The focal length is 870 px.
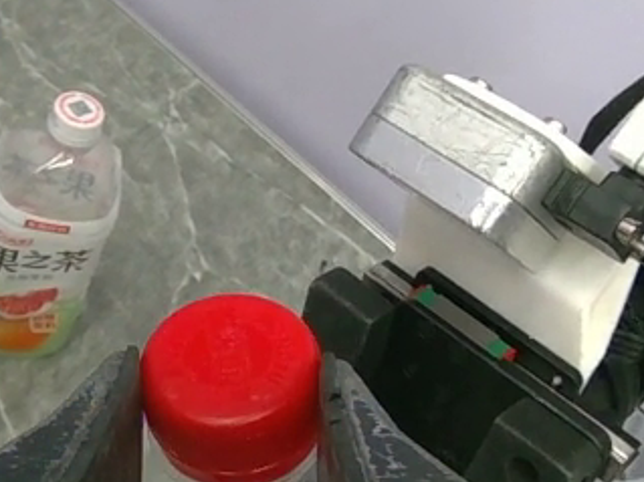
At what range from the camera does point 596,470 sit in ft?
0.634

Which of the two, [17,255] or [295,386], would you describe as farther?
[17,255]

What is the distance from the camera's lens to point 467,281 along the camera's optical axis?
8.66 inches

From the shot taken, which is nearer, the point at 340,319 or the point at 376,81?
the point at 340,319

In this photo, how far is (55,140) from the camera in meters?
0.498

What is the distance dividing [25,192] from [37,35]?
0.404 meters

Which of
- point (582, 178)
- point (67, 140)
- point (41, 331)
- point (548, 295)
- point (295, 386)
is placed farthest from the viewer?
point (41, 331)

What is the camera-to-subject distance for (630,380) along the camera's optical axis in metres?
0.258

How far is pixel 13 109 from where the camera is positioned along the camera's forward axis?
0.783 metres

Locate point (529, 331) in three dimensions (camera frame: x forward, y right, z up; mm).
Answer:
(213, 50, -22)

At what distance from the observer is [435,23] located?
32.08 inches

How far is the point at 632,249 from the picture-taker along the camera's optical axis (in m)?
0.182

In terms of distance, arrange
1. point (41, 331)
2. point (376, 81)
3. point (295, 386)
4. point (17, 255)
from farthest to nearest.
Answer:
point (376, 81)
point (41, 331)
point (17, 255)
point (295, 386)

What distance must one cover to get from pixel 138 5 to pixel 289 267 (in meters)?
0.384

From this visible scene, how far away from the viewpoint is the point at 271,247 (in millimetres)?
817

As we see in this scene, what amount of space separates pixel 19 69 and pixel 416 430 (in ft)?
2.289

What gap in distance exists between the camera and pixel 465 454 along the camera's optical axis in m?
0.222

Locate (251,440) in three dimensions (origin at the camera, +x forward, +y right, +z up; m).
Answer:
(0.138, -0.011, -0.032)

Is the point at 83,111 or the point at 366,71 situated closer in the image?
the point at 83,111

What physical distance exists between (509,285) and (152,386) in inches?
4.47

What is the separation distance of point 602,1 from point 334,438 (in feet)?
2.307

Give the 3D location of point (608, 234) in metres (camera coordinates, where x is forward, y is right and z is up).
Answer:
(0.176, 0.056, 0.001)

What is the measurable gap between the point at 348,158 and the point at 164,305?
0.302 meters
